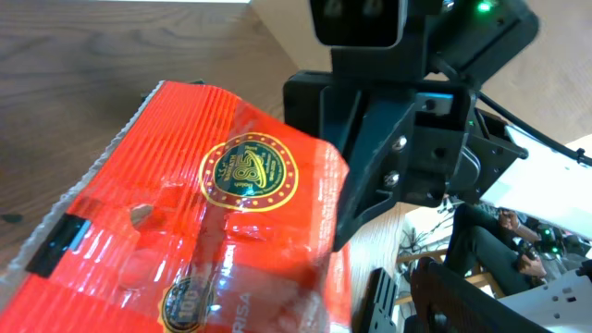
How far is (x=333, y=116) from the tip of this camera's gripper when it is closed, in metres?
0.077

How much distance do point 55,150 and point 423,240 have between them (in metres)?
3.010

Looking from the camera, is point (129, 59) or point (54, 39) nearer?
point (54, 39)

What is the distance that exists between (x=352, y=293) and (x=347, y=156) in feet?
1.777

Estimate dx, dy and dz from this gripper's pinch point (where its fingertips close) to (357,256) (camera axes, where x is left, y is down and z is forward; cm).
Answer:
(-13.2, 16.5, 57.1)

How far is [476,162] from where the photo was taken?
0.731 ft

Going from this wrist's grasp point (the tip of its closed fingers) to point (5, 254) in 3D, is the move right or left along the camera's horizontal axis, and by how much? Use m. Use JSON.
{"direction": "left", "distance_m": 0.275}

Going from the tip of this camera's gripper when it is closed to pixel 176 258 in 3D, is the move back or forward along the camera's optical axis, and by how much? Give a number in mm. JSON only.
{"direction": "back", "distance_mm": 22}

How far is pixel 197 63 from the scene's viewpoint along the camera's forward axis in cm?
60.8

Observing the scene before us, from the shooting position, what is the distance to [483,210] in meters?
1.792

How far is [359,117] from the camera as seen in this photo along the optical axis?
14.2cm

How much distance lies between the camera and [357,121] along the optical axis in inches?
5.56

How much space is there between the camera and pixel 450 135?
159mm

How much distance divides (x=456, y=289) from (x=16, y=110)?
1.524ft

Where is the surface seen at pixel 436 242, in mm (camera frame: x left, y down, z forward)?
(-1247, 687, 2713)

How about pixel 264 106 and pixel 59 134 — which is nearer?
pixel 59 134

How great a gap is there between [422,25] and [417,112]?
44 mm

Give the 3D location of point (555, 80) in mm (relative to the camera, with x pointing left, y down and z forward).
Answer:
(-589, -200, 681)

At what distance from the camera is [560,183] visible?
22.5cm

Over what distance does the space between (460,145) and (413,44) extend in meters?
0.058

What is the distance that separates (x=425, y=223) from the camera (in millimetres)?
2992

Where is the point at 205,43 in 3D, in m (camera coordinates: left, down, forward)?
(0.205, -0.271, 0.659)

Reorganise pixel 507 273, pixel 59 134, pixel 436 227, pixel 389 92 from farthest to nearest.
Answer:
pixel 436 227, pixel 507 273, pixel 59 134, pixel 389 92

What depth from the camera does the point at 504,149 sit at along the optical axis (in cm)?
22.0

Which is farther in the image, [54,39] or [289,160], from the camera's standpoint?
[54,39]

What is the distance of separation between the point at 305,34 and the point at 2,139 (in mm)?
733

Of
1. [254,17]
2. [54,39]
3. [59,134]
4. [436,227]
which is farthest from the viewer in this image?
[436,227]
